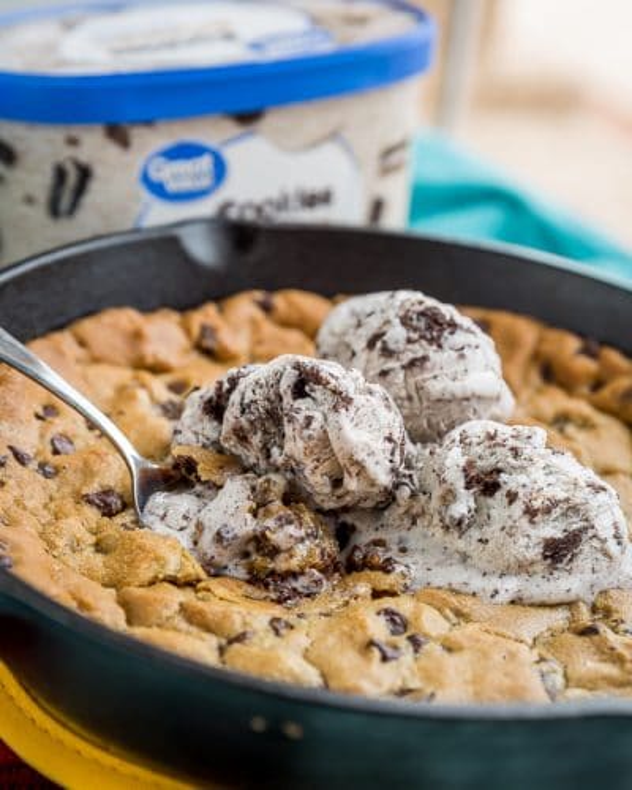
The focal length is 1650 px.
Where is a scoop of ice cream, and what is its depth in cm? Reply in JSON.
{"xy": [305, 428], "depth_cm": 45.7}
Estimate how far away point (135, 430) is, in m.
0.513
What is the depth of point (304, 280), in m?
0.594
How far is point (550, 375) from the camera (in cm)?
56.9
